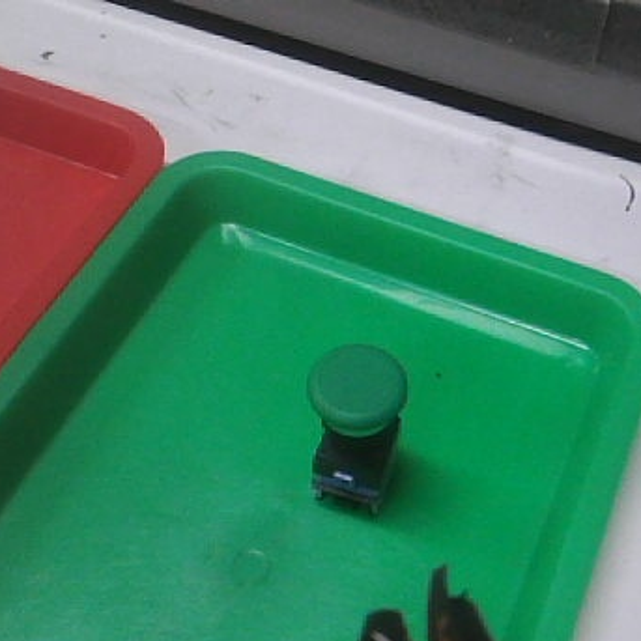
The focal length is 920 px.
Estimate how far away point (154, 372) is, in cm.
43.2
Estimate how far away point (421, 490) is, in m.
0.407
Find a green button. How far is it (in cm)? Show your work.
Pixel: (357, 382)
Edges: (323, 422), (391, 355)
Size in pixels = sqrt((391 - 323)^2 + (422 - 355)^2) = 95 px
Actual size: about 3.7 cm
Depth = focal length * actual size / size in pixels = 920 * 3.7 / 95 = 35.8 cm
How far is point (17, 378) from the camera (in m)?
0.396
